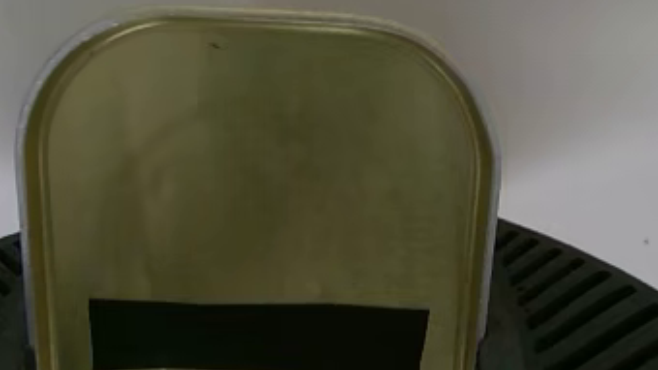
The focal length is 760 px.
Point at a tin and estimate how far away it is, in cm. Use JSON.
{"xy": [264, 152], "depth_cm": 8.7}
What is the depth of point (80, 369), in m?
0.090
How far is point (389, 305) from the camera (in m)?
0.092
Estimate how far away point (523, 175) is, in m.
0.157
